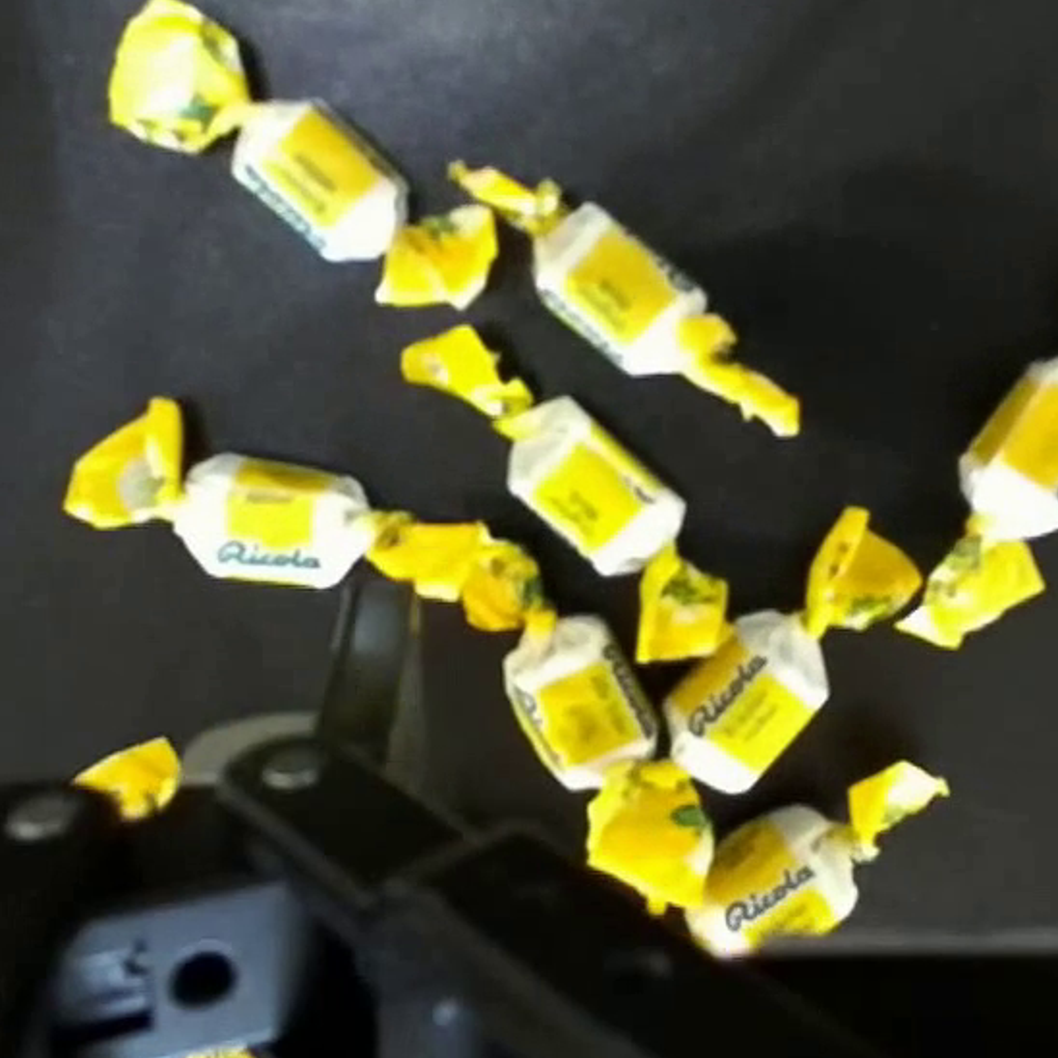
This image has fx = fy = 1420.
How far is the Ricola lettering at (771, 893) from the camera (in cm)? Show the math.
Actual size ≈ 1.5 cm
Opposite edges: (725, 924), (811, 868)
Size in pixels = √((811 − 725)² + (924 − 868)²) = 103 px
Depth = focal length × actual size ÷ size in pixels = 1420 × 1.5 ÷ 103 = 20.7 cm
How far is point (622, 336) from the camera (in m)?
0.184
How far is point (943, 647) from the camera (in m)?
0.205
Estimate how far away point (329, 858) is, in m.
0.103
